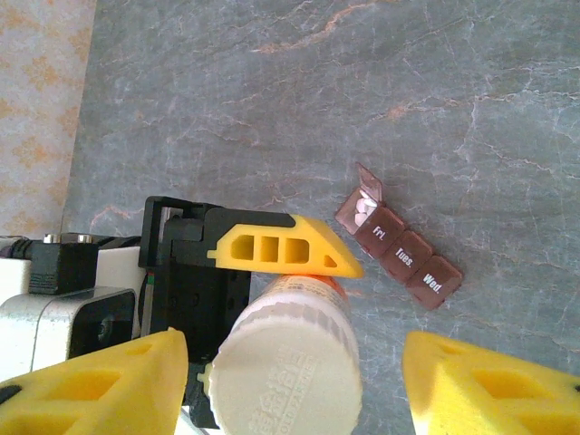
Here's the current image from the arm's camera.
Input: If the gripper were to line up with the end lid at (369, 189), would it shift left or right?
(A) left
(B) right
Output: B
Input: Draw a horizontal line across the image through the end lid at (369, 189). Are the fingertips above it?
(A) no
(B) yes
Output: A
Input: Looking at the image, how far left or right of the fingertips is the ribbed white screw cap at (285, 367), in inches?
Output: 0.1 inches left.
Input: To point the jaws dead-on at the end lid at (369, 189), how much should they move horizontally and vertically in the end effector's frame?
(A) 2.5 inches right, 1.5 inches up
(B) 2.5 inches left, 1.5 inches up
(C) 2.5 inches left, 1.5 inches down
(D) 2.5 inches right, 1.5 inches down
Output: D
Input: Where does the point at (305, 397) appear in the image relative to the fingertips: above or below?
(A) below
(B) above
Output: A
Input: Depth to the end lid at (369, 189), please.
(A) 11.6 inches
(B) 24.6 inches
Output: A
